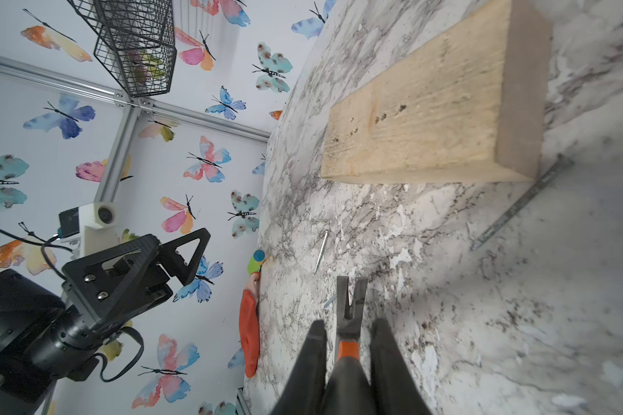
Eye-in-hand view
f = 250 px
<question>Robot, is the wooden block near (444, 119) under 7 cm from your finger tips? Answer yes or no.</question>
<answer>No.</answer>
